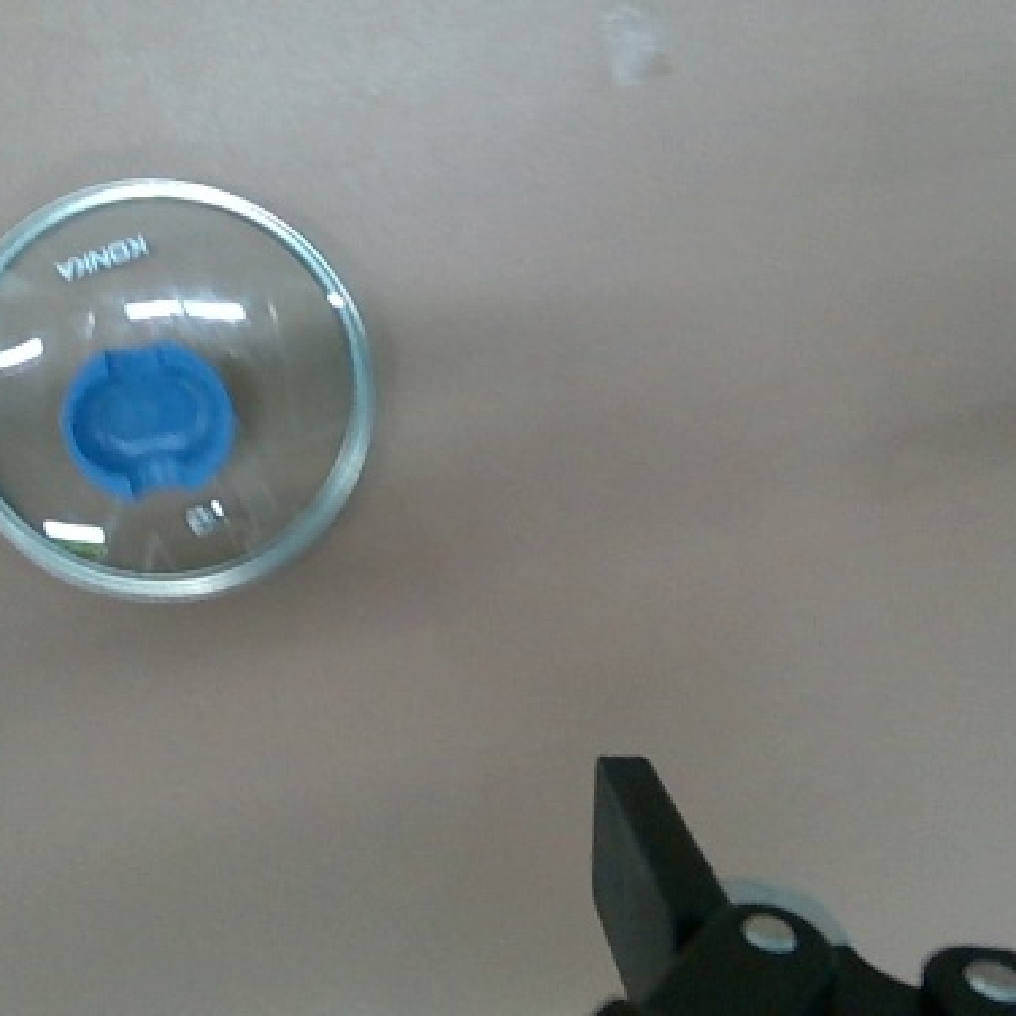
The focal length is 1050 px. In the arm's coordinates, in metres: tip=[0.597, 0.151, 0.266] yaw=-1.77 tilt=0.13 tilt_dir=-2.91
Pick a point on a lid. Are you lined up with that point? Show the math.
Lid: pixel (271, 341)
Going straight down, the gripper lands at: (294, 396)
Offset right in the picture: about -0.009 m
Offset up in the picture: about 0.023 m
Picture right, in the arm's axes = (cos(yaw), sin(yaw)) = (cos(-1.77), sin(-1.77)) = (-0.198, -0.980)
Picture up, in the arm's axes = (-sin(yaw), cos(yaw)) = (0.980, -0.198)
Move = offset right * picture right + offset up * picture up = -0.009 * (-0.198, -0.980) + 0.023 * (0.980, -0.198) = (0.024, 0.004) m
Target = tip + move = (0.597, 0.151) + (0.024, 0.004) = (0.621, 0.155) m
Length of the move = sqrt(0.024^2 + 0.004^2) = 0.024 m
Lined up (within 0.02 m)? 0.024 >= 0.02, so no
